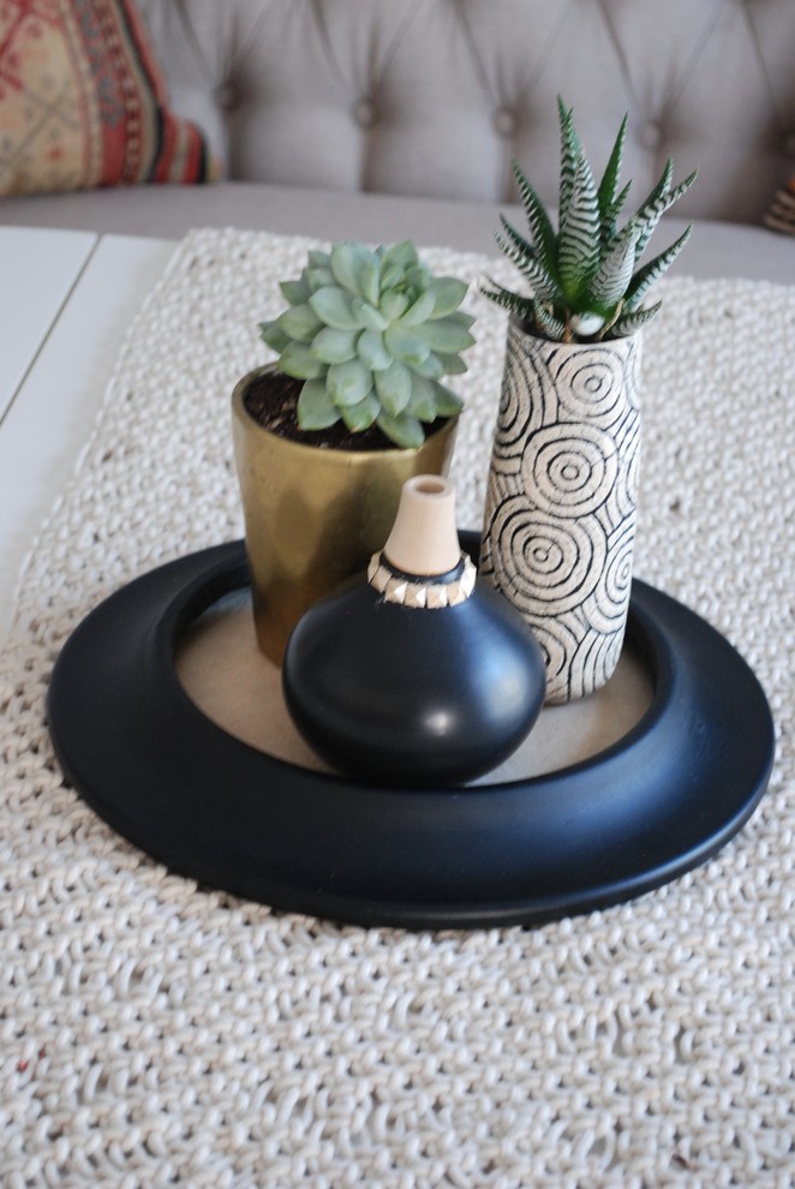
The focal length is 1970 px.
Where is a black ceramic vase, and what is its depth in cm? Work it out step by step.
Pixel: (414, 661)
Edge pixels: (400, 783), (438, 478)
Span in the image = √((438 − 400)² + (783 − 478)²) = 307 px
Real span ≈ 14.4 cm
Distance = focal length × real span ÷ span in the image = 1970 × 14.4 ÷ 307 = 92.4 cm
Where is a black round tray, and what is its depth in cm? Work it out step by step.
Pixel: (402, 828)
Edge pixels: (54, 744), (757, 804)
Span in the image = √((757 − 54)² + (804 − 744)²) = 706 px
Real span ≈ 33.5 cm
Distance = focal length × real span ÷ span in the image = 1970 × 33.5 ÷ 706 = 93.5 cm
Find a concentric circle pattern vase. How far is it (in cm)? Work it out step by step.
Pixel: (567, 500)
Edge pixels: (563, 345), (567, 698)
Span in the image = √((567 − 563)² + (698 − 345)²) = 353 px
Real span ≈ 17.6 cm
Distance = focal length × real span ÷ span in the image = 1970 × 17.6 ÷ 353 = 98.2 cm
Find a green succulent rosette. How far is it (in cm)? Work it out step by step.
Pixel: (372, 341)
Edge pixels: (305, 267), (442, 416)
Span in the image = √((442 − 305)² + (416 − 267)²) = 202 px
Real span ≈ 9.8 cm
Distance = focal length × real span ÷ span in the image = 1970 × 9.8 ÷ 202 = 95.6 cm
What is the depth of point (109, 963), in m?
0.894
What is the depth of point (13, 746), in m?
1.003
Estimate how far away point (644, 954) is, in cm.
90.8
